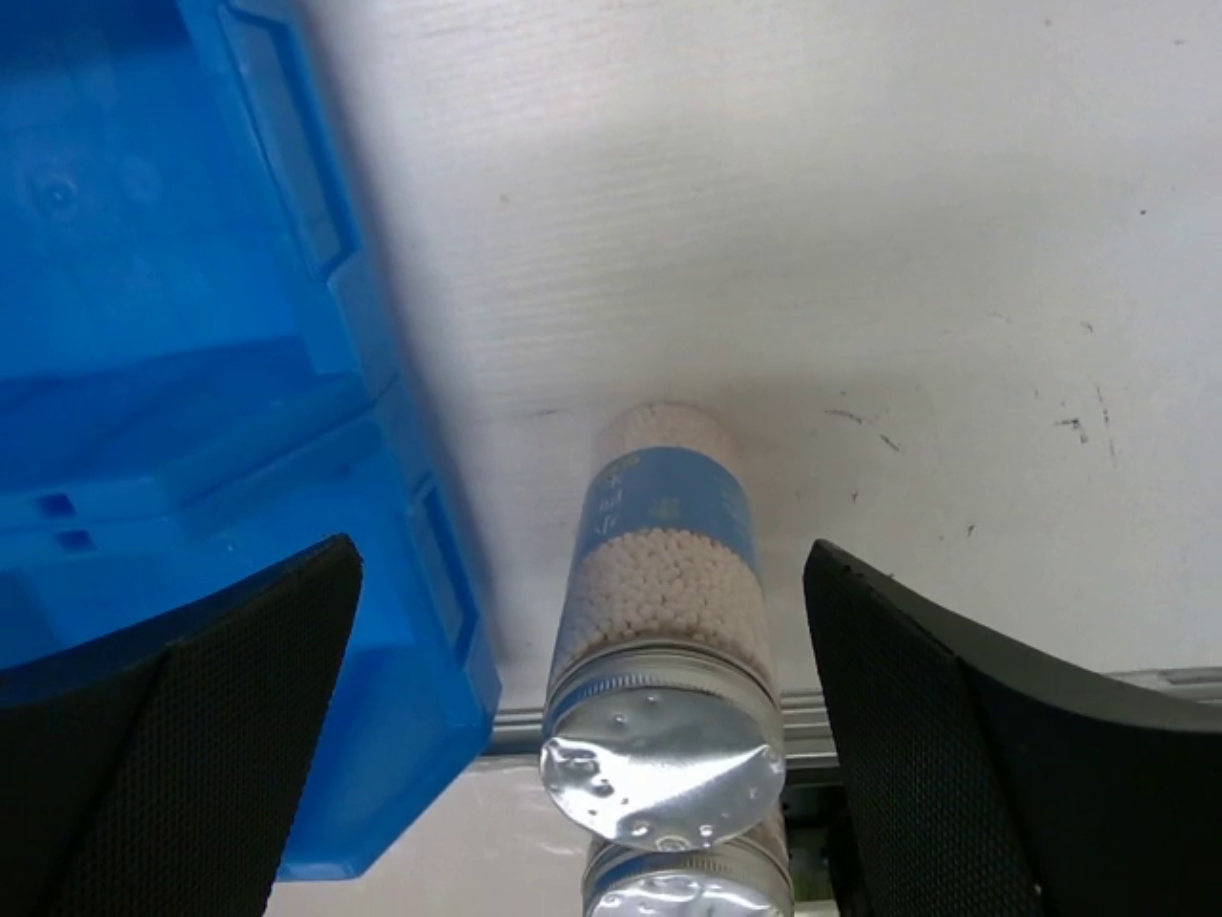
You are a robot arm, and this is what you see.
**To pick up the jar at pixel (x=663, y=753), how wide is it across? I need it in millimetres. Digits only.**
53

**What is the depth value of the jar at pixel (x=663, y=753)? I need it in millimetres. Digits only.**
165

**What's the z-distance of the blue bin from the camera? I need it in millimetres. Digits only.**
227

